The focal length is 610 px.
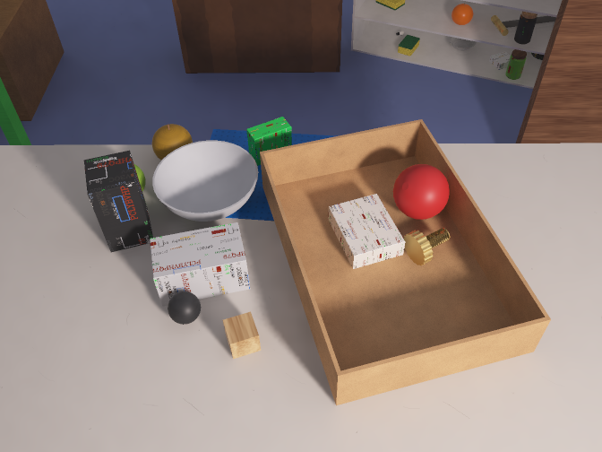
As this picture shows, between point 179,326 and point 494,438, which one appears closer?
point 494,438

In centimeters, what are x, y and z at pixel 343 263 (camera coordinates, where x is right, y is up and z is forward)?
(6.0, -5.3, 86.3)

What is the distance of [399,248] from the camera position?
0.856 meters

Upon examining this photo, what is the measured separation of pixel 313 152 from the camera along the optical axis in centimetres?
93.7

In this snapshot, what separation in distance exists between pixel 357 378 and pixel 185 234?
30.3 centimetres

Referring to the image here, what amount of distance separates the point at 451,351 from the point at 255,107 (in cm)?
181.9

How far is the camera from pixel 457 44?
8.585 ft

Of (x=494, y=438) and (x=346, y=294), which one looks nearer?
(x=494, y=438)

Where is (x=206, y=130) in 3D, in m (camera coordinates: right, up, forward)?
(-0.356, 0.359, 2.296)

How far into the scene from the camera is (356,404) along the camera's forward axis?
0.729m

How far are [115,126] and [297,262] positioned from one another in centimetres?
174.6

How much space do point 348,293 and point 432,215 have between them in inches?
6.76

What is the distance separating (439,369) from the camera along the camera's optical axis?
0.733 m

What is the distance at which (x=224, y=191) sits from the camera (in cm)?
95.9

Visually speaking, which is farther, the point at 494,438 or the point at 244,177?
the point at 244,177

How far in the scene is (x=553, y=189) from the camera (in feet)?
3.133

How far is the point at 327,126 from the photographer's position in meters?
2.296
